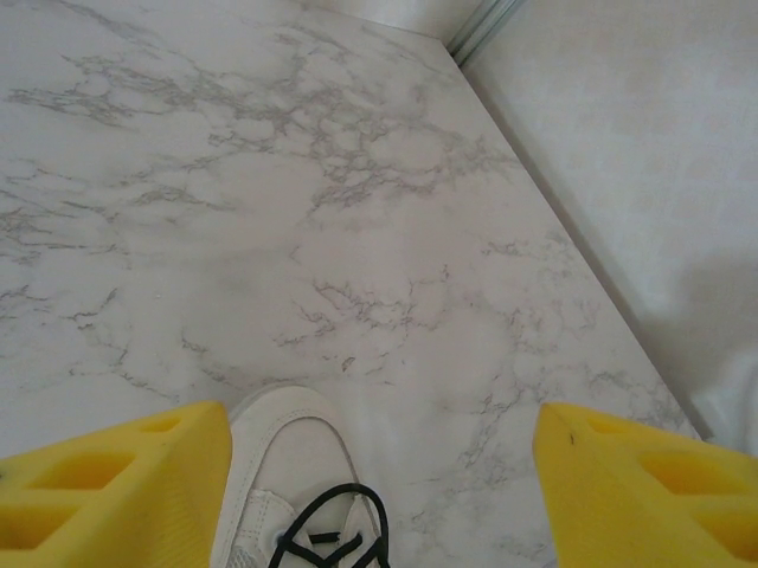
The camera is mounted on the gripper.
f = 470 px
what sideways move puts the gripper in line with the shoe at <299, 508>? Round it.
4 centimeters left

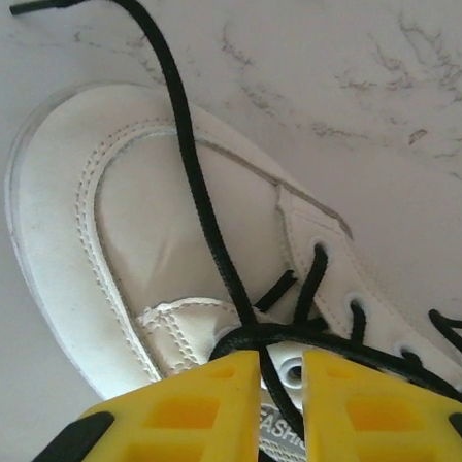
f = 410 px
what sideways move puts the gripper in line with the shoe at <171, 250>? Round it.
3 centimeters left

